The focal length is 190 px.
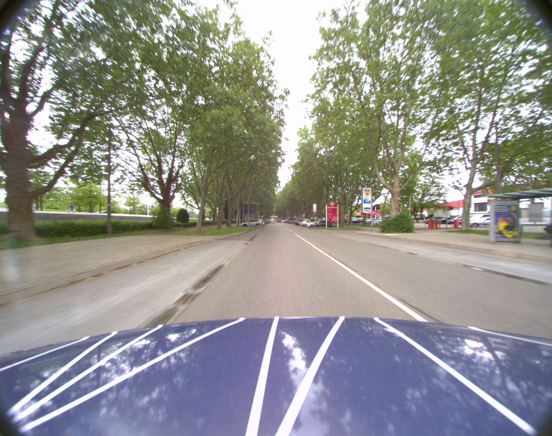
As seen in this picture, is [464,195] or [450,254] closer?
[450,254]

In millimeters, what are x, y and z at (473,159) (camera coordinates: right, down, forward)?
(18793, -5826, 18546)

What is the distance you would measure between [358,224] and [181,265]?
41957mm

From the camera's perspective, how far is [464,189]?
18.4 meters

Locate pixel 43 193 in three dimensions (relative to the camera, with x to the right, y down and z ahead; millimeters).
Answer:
(-14149, -1586, 11732)

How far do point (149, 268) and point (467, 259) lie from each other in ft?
40.2

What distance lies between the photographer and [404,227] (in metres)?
17.4

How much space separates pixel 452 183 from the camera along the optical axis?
18.8 metres

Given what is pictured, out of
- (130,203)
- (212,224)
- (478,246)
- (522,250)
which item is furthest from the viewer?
(130,203)

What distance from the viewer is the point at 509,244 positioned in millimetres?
9705

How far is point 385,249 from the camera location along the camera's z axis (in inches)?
419

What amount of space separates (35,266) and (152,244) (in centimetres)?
507

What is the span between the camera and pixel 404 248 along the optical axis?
35.2 ft

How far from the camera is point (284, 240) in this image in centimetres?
1427

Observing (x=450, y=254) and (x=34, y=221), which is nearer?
(x=450, y=254)

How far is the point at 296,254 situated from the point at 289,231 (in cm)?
1485

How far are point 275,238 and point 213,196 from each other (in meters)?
40.4

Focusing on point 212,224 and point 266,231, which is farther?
point 212,224

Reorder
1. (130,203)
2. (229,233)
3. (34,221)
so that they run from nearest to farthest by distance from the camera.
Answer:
(34,221) → (229,233) → (130,203)

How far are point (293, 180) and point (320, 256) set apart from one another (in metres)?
46.1

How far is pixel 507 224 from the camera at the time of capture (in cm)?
966

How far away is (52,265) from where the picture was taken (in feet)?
20.6

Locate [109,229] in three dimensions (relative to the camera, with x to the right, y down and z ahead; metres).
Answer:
(-14.14, 0.78, 16.34)
